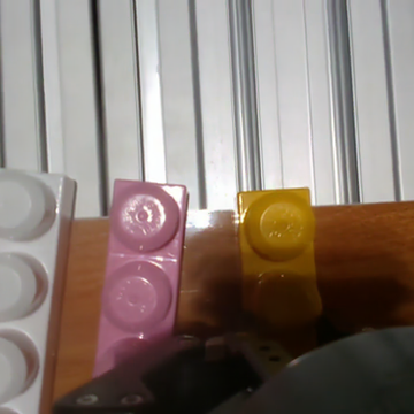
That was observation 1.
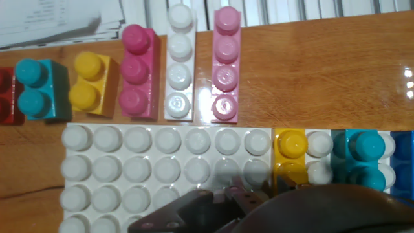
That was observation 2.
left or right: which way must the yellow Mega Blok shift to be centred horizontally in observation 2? right
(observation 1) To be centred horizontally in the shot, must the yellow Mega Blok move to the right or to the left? left
